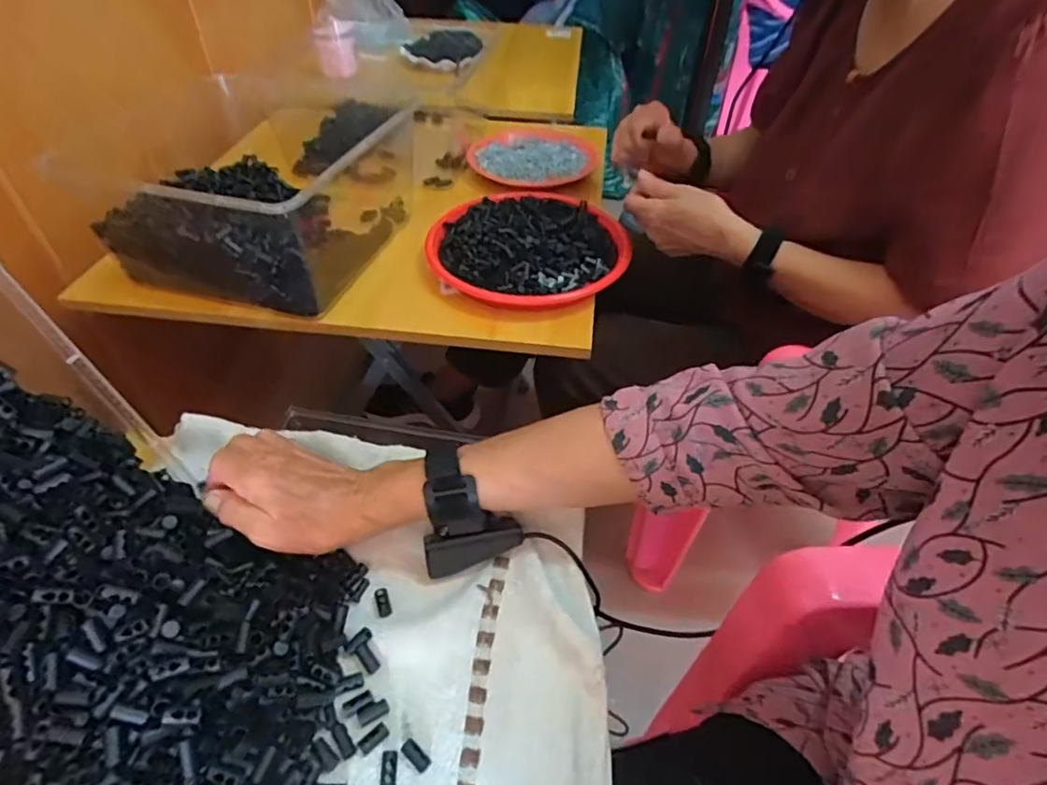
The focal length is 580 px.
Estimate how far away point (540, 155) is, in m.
0.873
